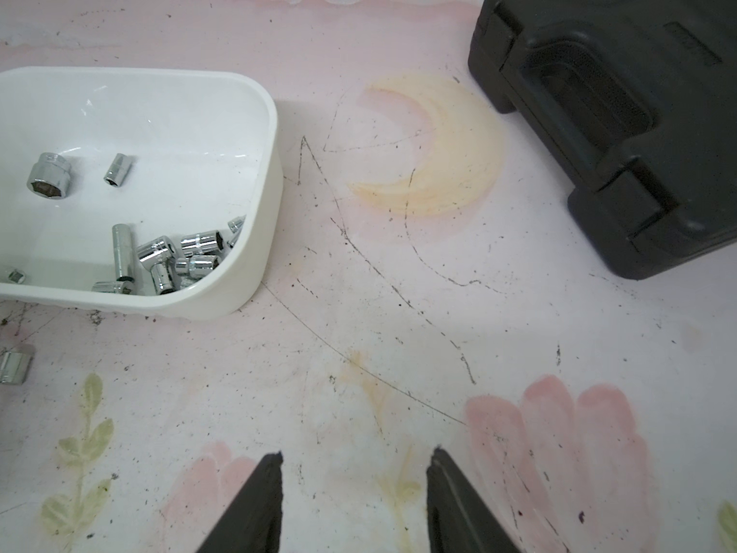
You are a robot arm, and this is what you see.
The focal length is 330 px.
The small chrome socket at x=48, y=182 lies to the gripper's left.
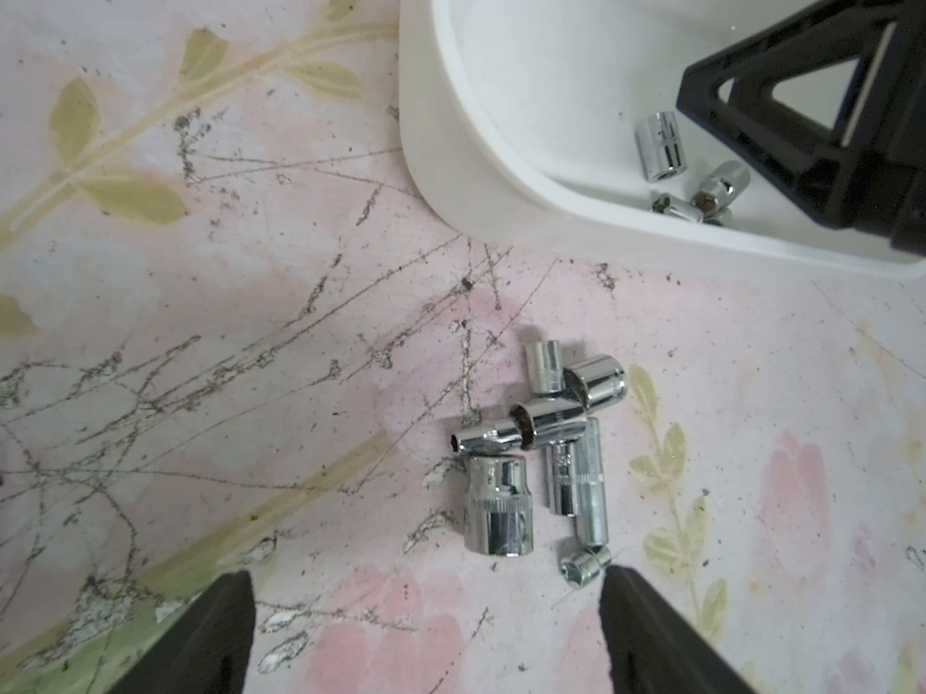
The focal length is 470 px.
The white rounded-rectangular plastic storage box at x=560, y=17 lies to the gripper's right.
